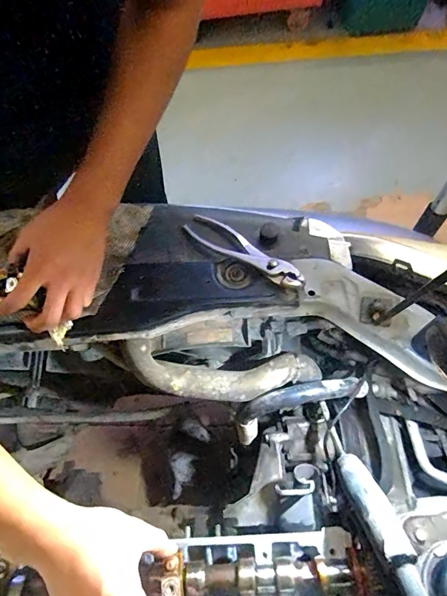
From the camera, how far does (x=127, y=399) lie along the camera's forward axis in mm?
805

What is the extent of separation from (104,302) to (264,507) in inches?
14.96

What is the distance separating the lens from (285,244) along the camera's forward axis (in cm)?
57.3

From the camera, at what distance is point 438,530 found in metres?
0.514

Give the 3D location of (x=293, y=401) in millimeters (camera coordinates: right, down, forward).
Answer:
(93, 138, 528)

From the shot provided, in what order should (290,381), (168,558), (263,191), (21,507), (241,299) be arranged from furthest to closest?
(263,191), (290,381), (241,299), (168,558), (21,507)

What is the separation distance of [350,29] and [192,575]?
2254 mm

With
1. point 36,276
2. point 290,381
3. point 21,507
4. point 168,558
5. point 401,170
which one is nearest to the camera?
point 21,507

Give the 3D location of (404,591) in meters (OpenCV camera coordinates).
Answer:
(0.154, 0.250, 0.336)

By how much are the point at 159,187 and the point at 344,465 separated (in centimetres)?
68.6

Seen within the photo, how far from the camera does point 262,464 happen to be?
0.614 metres

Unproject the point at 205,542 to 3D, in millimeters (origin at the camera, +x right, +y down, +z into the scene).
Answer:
(-20, 266, 429)

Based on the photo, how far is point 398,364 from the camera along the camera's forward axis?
18.70 inches

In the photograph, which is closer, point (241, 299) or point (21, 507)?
point (21, 507)

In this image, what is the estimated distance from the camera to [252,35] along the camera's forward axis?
1879mm

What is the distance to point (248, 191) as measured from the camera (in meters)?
1.707

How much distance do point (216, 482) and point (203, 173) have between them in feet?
4.100

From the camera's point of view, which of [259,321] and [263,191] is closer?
[259,321]

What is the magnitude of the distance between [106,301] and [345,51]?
6.411ft

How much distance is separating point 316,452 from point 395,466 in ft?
0.393

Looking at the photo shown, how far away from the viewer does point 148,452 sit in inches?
49.75

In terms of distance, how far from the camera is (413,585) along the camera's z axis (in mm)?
332

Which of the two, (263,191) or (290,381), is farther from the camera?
(263,191)
